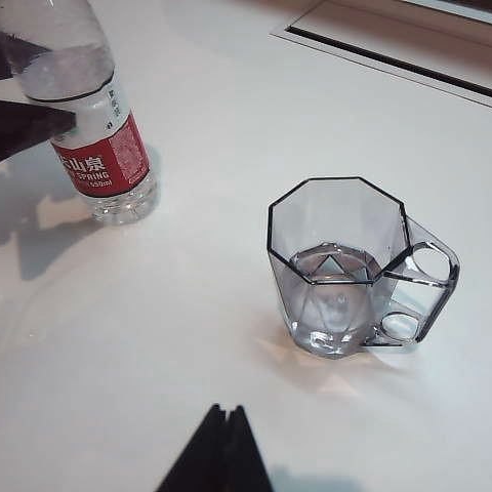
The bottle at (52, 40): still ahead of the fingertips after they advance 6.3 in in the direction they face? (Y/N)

Y

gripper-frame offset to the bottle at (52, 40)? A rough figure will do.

left: 0.13 m, up: 0.04 m, forward: 0.24 m

